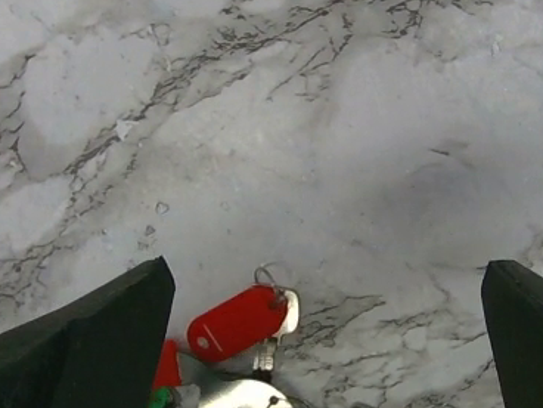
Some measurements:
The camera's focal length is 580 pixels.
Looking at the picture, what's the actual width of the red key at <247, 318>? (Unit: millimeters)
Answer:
That'd be about 22 millimeters.
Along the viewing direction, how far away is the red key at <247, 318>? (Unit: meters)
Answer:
That's 0.243 meters.
